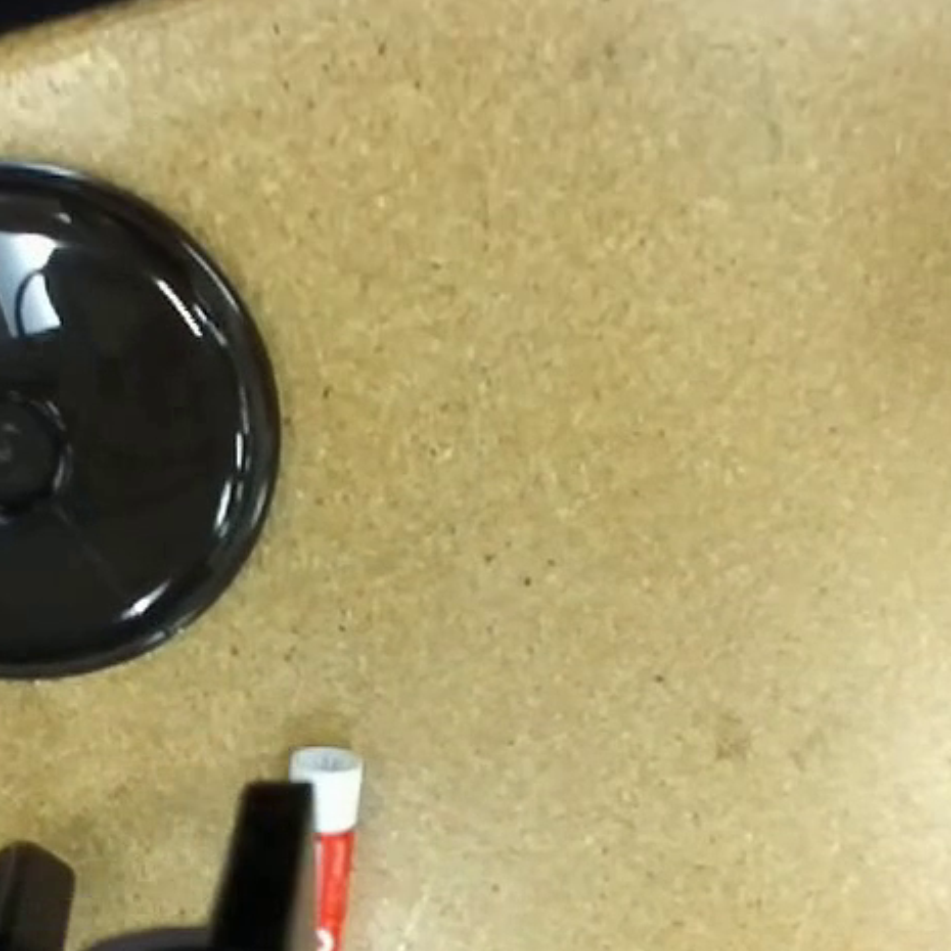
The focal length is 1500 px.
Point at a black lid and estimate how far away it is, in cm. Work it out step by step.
Position in the image: (11, 420)
Endpoints: (11, 164), (11, 675)
Span in the image = 675 - 164 = 511 px
Real span ≈ 12.1 cm
Distance from the camera = focal length · real span / span in the image = 1500 · 12.1 / 511 = 35.5 cm
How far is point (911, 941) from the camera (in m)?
0.440
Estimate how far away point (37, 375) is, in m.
0.346
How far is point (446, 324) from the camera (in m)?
0.366
